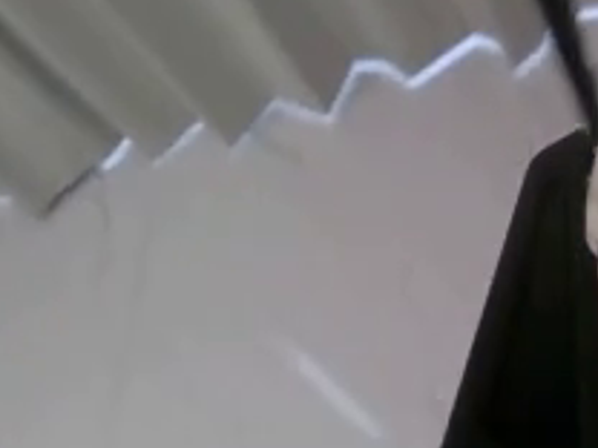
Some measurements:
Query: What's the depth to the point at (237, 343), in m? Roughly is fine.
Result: 1.58 meters.
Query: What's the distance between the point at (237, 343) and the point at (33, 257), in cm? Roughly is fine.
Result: 52 centimeters.
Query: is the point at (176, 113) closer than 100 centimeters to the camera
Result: No.
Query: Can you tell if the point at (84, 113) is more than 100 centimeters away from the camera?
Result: Yes.
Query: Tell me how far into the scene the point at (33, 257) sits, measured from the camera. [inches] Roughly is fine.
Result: 75 inches.
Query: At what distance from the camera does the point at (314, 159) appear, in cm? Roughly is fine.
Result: 171 centimeters.
